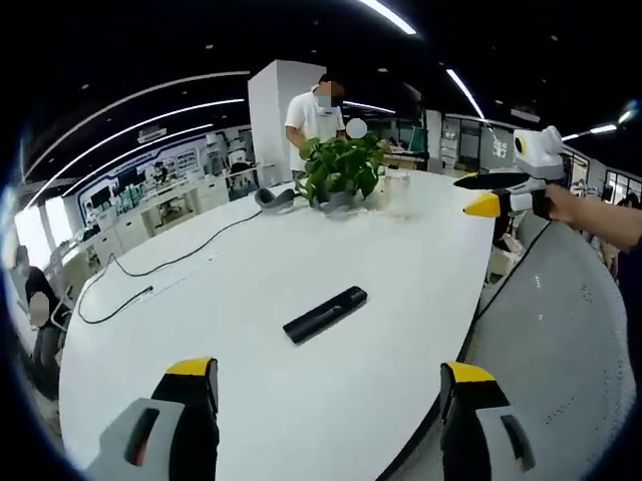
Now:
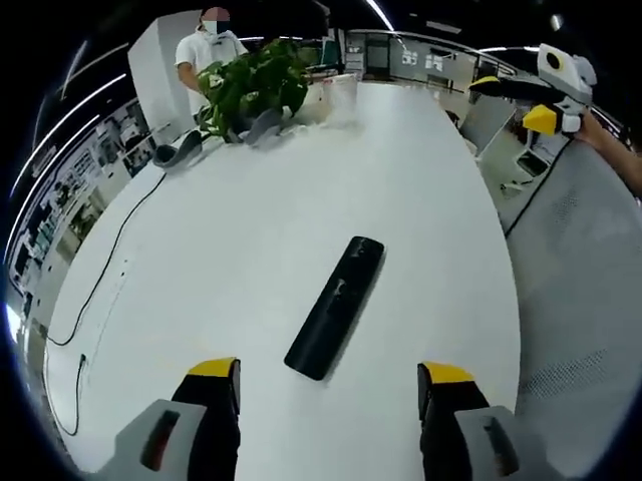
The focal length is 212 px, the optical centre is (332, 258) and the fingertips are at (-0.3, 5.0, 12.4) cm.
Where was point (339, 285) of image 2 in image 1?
[334, 307]
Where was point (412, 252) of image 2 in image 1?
[387, 304]
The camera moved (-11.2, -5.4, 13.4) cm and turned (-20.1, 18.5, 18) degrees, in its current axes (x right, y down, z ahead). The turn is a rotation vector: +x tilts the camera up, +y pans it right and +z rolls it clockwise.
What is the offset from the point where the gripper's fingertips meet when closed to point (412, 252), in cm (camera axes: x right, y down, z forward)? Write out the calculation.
Match in image 1: (387, 304)
Lens distortion: small
Corrected for the turn = (387, 304) rotated by (20.1, -18.5, -18) degrees = (317, 221)
Shift in x = 317 - 412 = -95 px
Pixels from centre = 317 - 332 = -15 px
Depth = (focal length * move right - pixels from centre * move ahead) / shift = (212 * (-11.2) - (-15) * 13.4) / (-95) = (-2374.4 - (-201)) / (-95) = -2173.4 / (-95) = 22.9 cm
Right of the camera ≈ 9.1 cm
Down from the camera ≈ -0.8 cm
From the fingertips = (right, down, depth) - fingertips = (9.1, -0.8, 22.9) - (-0.3, 5.0, 12.4) = (9.4, -5.8, 10.5) cm
Would the fingertips close on that exact spot? no
